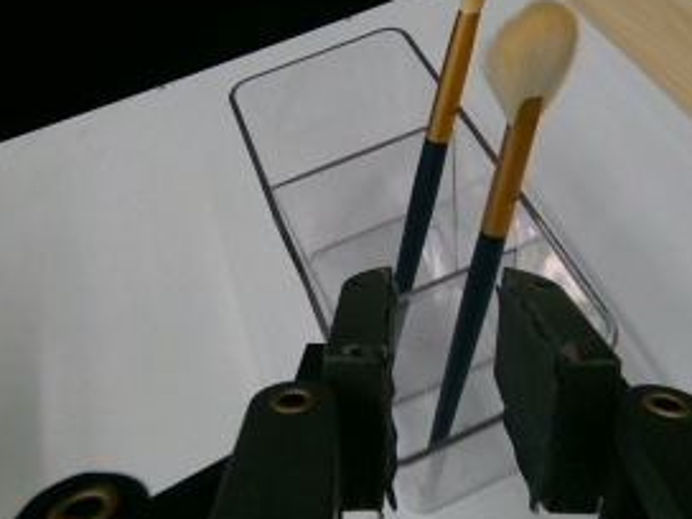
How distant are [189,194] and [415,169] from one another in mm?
159

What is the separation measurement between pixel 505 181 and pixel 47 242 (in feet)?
0.831

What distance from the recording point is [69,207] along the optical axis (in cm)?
30.8

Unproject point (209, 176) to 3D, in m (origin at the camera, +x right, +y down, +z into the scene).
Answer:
(-0.072, -0.044, 0.304)

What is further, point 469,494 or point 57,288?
point 57,288

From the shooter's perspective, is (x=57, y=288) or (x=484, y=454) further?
(x=57, y=288)

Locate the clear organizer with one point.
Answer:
(362,131)

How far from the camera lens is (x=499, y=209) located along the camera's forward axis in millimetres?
137

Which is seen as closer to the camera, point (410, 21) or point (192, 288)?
point (192, 288)

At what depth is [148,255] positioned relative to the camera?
28.2cm

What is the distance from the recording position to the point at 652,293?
0.226m

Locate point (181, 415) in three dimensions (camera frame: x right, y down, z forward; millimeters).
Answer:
(-68, 65, 233)

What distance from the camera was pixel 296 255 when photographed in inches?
6.09

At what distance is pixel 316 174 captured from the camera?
0.163 m

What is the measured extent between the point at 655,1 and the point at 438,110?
299 millimetres

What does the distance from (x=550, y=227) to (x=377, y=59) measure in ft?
0.393

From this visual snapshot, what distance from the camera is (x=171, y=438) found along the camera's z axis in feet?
0.750

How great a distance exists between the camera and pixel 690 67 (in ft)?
1.062
